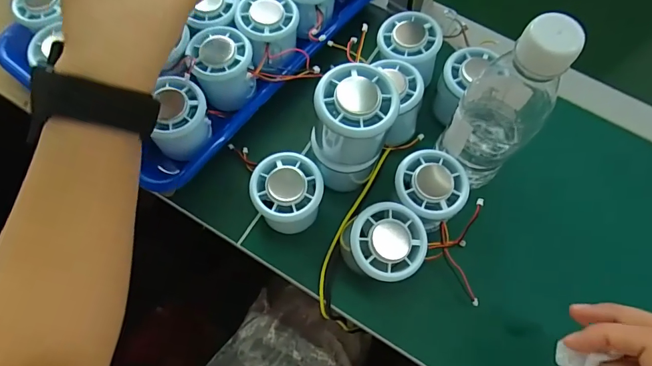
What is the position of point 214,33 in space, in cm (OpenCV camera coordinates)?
(-10.0, -13.3, 37.3)

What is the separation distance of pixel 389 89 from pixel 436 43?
11.6cm

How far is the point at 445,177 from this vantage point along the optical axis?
328mm

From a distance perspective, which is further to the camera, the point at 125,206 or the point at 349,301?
the point at 349,301

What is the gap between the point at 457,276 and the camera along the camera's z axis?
1.107ft

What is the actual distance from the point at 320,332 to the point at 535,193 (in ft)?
0.996

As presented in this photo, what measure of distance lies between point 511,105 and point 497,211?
18.6 centimetres

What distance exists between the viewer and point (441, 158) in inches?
13.16

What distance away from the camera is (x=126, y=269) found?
28.2cm

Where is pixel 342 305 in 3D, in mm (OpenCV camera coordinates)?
(14, 105, 353)

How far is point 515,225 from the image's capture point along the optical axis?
479 mm

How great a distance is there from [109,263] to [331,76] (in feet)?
0.634

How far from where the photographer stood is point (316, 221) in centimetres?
37.3

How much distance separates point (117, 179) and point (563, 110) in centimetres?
42.1

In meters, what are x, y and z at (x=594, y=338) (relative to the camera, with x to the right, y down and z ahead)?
(0.150, 0.087, 0.231)

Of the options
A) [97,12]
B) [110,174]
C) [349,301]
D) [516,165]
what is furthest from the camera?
[516,165]

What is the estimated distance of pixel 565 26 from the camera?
23.2cm

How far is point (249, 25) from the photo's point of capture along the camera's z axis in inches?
14.71

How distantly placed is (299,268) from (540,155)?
0.960 feet

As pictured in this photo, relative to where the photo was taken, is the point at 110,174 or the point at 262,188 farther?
the point at 262,188

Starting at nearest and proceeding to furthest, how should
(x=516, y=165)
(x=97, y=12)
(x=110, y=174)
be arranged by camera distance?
1. (x=97, y=12)
2. (x=110, y=174)
3. (x=516, y=165)

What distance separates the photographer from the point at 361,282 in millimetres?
357

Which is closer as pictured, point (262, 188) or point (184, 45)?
point (262, 188)
